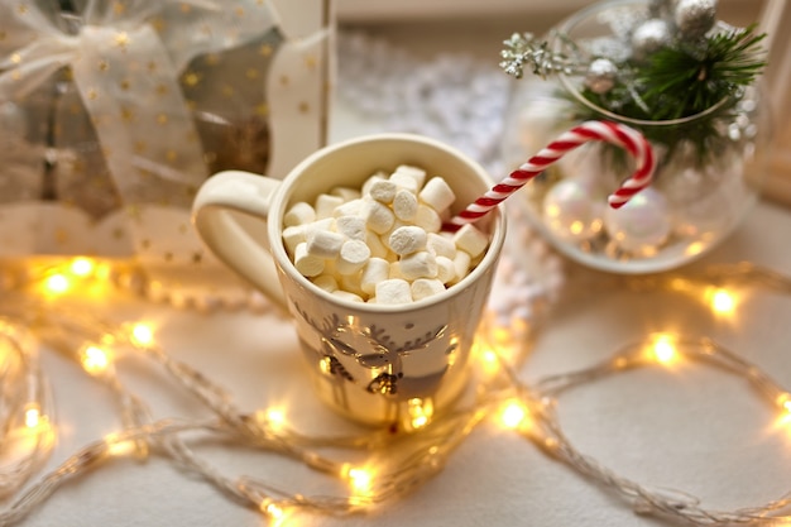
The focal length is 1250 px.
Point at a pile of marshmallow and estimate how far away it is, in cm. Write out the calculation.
Position in the image: (382, 238)
Edge pixels: (283, 238), (488, 238)
Size in pixels = 488 - 283 = 205 px
Real size ≈ 7.9 cm
Depth = focal length * real size / size in pixels = 1250 * 7.9 / 205 = 48.2 cm
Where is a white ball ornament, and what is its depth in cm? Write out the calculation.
Position in the image: (640, 223)
Edge pixels: (613, 239), (667, 206)
Size in pixels = sqrt((667 - 613)^2 + (239 - 206)^2) = 63 px
Real size ≈ 2.8 cm
Depth = focal length * real size / size in pixels = 1250 * 2.8 / 63 = 55.6 cm
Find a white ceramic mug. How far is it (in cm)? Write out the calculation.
Position in the image: (341, 329)
Edge pixels: (243, 172), (455, 397)
Size in pixels = sqrt((455 - 243)^2 + (397 - 172)^2) = 309 px
Real size ≈ 12.4 cm
Depth = focal length * real size / size in pixels = 1250 * 12.4 / 309 = 50.2 cm
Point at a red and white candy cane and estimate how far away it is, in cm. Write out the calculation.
Position in the image: (559, 152)
Edge pixels: (445, 225), (647, 142)
Size in pixels = sqrt((647 - 445)^2 + (225 - 142)^2) = 218 px
Real size ≈ 8.2 cm
Depth = focal length * real size / size in pixels = 1250 * 8.2 / 218 = 47.0 cm
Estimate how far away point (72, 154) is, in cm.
56.1
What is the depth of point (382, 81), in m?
0.68
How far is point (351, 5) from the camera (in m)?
0.68
